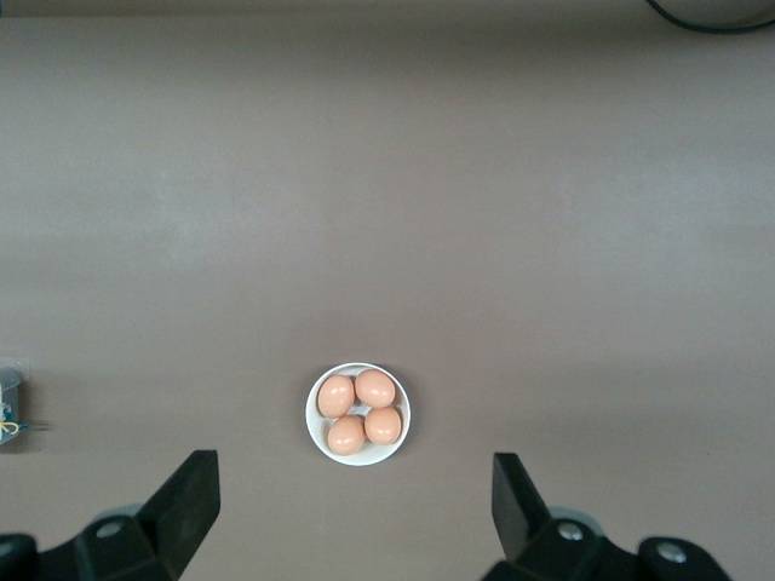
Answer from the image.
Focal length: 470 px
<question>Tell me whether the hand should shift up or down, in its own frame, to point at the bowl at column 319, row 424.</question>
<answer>down</answer>
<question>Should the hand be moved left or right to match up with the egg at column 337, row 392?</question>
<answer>left</answer>
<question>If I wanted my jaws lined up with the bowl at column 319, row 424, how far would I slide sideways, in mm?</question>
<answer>left by 69</answer>
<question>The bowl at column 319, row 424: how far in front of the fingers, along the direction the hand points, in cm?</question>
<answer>37.1</answer>
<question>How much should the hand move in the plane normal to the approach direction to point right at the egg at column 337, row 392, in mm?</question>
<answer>left by 46, down by 95</answer>
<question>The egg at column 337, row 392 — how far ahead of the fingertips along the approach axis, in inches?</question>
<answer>14.0</answer>
